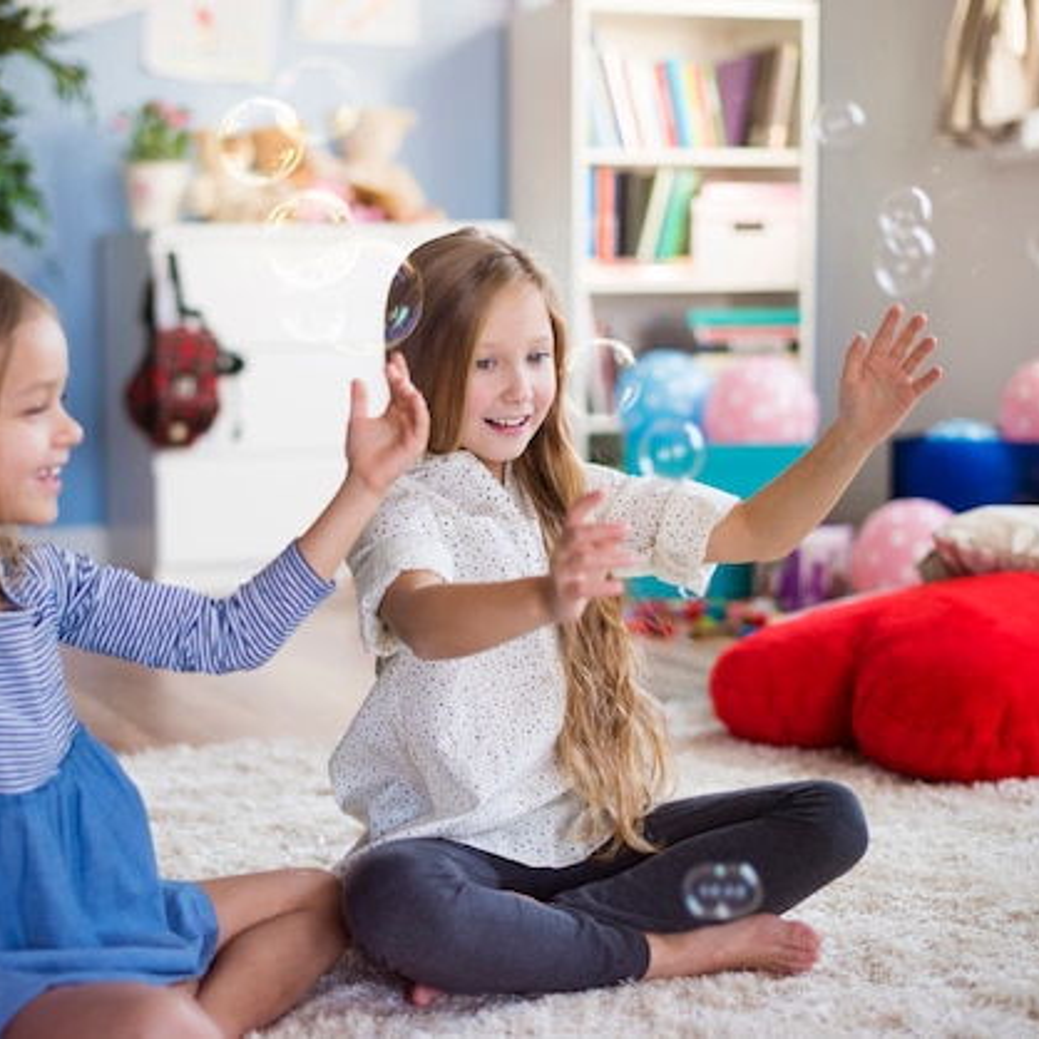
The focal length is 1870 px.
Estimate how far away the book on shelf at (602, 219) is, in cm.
436.7
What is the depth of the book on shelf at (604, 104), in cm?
435.9
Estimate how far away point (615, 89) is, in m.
4.36
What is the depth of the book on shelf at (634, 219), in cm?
437.5
